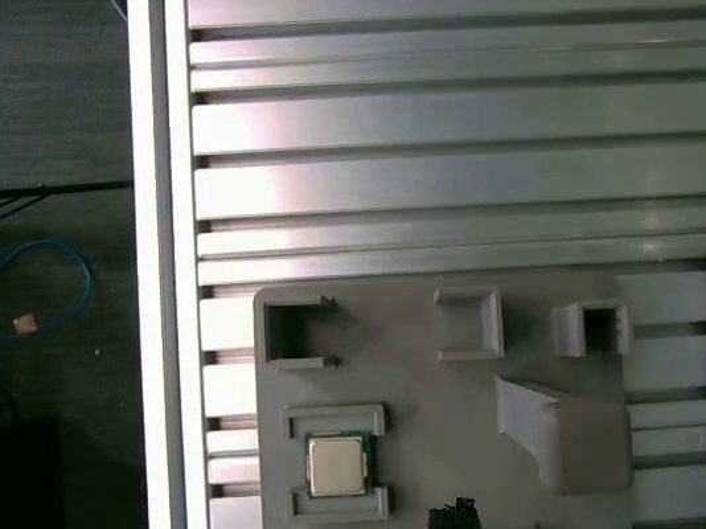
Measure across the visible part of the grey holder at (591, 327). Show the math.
Physical size ≈ 4.5 cm
Opposite edges: (553, 330), (630, 325)
Size in pixels = √((630 − 553)² + (330 − 325)²) = 77 px
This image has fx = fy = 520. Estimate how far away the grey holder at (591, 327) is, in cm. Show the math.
Depth = focal length × physical size / size in pixels = 520 × 4.5 / 77 = 30.4 cm
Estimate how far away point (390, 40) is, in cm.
32.4
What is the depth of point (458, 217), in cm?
32.1
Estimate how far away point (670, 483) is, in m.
0.32
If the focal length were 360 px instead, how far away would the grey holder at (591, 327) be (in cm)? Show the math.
Depth = focal length × physical size / size in pixels = 360 × 4.5 / 77 = 21.0 cm
